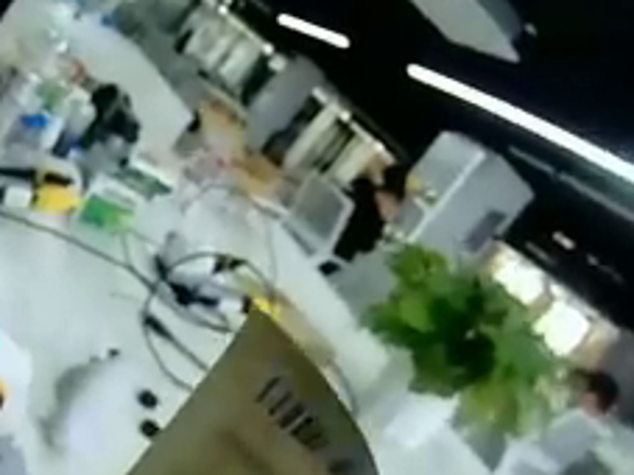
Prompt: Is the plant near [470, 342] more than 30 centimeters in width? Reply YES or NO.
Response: NO

